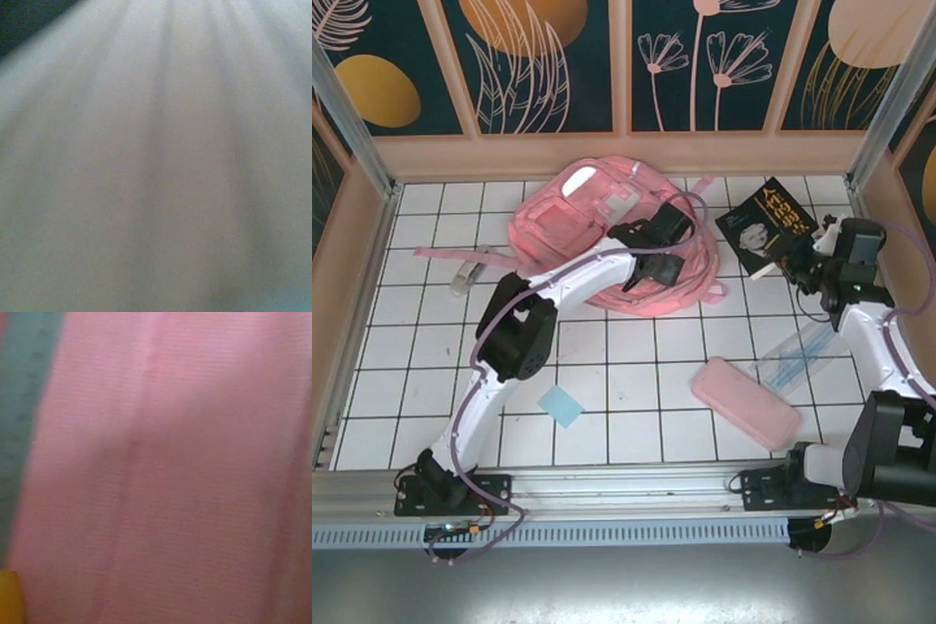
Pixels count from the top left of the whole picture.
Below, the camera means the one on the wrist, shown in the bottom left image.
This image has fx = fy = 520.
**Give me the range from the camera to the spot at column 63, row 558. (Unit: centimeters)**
9.4 cm

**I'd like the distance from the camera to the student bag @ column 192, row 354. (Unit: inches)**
3.7 in

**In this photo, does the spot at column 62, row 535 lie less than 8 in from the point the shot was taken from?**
yep

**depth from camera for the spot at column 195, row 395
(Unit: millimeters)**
93 mm

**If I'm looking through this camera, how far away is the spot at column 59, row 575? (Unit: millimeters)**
94 mm

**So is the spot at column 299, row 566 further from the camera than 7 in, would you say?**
nope

